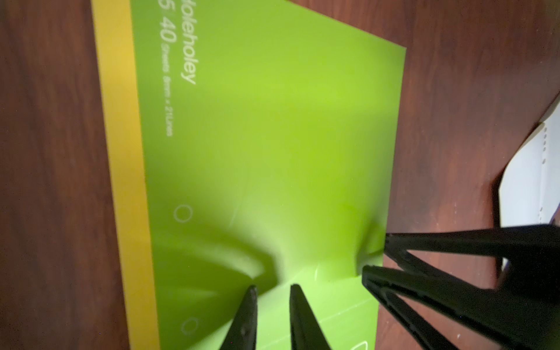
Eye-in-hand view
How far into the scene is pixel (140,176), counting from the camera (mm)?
71 millimeters from the camera.

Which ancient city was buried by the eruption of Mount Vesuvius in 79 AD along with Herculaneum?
Pompeii was buried by that eruption.

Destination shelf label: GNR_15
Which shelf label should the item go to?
GNR_15

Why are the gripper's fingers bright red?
They're actually black, not red.

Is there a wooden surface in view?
Yes, there is.

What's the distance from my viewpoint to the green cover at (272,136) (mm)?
Roughly 93 millimeters.

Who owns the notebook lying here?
Can't tell from the photo.

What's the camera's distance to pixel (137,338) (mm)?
The camera is 80 millimeters from pixel (137,338).

